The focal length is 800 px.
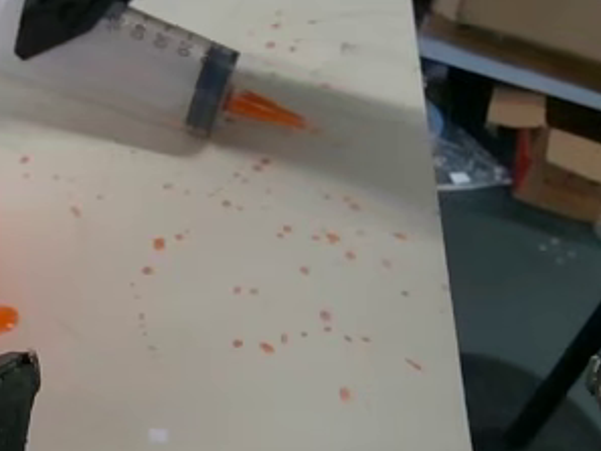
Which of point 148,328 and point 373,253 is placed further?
point 373,253

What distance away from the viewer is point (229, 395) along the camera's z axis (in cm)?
24.3

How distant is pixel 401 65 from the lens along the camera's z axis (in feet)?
1.437

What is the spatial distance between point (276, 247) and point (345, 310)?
0.037 metres

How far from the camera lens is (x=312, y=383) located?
255 millimetres

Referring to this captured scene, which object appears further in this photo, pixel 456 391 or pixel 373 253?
pixel 373 253

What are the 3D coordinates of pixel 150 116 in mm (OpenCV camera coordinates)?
(-63, -45, 336)

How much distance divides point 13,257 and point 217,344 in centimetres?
7.6

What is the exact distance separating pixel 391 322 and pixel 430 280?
0.032 metres

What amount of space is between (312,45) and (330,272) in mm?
173

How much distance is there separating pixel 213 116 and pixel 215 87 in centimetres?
1.2

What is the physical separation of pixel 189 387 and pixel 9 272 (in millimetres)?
74

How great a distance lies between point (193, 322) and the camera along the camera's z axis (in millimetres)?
263

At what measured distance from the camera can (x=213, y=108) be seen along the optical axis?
0.334 meters

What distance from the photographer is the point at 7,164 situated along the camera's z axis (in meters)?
0.300

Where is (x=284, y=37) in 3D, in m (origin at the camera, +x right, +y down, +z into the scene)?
(-0.009, -0.097, 0.431)

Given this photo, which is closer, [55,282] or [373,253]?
[55,282]

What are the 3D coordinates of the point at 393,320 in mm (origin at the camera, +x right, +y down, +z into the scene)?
(33, 34, 287)

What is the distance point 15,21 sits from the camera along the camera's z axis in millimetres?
321

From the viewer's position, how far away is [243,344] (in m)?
0.260

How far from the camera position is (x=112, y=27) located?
0.321 metres
